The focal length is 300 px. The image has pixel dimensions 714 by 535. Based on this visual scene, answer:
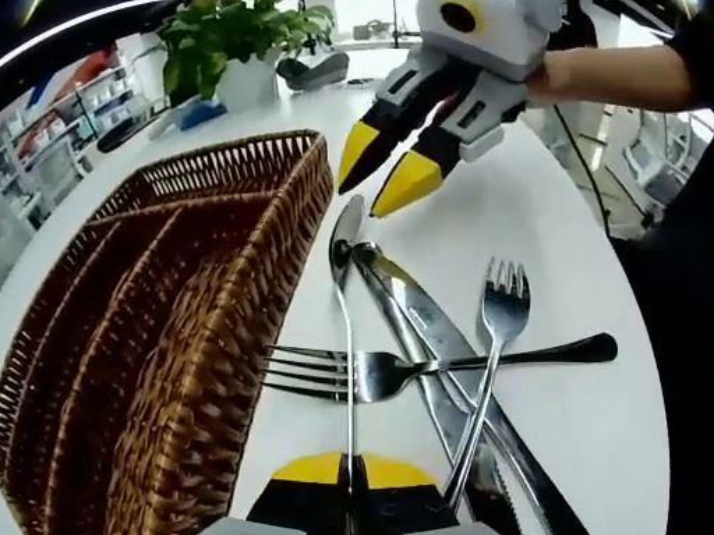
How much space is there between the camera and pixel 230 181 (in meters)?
0.27

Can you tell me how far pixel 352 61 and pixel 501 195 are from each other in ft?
3.21

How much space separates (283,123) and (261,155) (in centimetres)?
21.0

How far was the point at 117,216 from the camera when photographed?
0.640ft

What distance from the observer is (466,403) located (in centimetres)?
12.1

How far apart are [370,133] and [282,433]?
0.578ft

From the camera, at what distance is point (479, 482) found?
0.10 m

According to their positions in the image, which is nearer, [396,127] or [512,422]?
[512,422]

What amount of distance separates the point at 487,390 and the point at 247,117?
57.2cm

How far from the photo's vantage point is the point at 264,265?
14.1 cm

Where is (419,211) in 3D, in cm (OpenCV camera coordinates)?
(4.7, -4.4, 22.1)

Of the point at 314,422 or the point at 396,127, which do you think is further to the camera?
the point at 396,127

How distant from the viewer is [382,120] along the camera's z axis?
16.9cm

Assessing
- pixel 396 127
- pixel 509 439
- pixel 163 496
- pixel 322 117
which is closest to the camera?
pixel 163 496

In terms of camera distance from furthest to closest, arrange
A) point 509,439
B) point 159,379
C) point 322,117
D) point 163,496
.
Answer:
point 322,117 > point 159,379 > point 509,439 > point 163,496

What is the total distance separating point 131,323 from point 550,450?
23.8cm

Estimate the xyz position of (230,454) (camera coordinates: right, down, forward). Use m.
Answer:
(-0.058, 0.082, 0.104)

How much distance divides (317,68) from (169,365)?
2.025 feet

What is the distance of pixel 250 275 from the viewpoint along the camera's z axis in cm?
12.9

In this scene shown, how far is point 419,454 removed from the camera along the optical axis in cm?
10.8

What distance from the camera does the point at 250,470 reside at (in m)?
0.11

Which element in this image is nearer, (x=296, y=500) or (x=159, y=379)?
(x=296, y=500)

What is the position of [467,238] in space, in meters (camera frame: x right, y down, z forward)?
(0.078, -0.022, 0.196)
